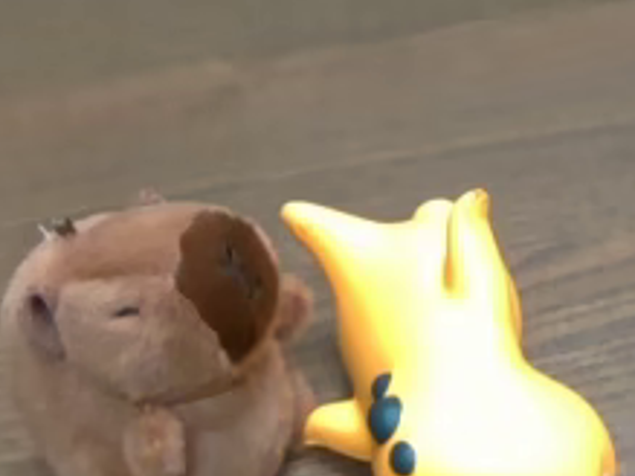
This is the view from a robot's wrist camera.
The spot at x=572, y=230 is at a depth of 40.1 cm.
The distance of the spot at x=236, y=224 from the spot at x=343, y=271 is about 5.5 cm.
From the viewpoint of this photo, the spot at x=131, y=442 is 25.9 cm away.
Measured from the camera, the spot at x=236, y=224 is 26.8 cm away.
The estimated depth of the spot at x=343, y=271 from the camera is 31.0 cm.
A string stretched from the spot at x=572, y=230 to the spot at x=53, y=149 would measure 30.2 cm.
The range from the camera to the spot at x=53, y=149 is 54.4 cm.
The estimated depth of the spot at x=42, y=146 from the camera is 55.0 cm.
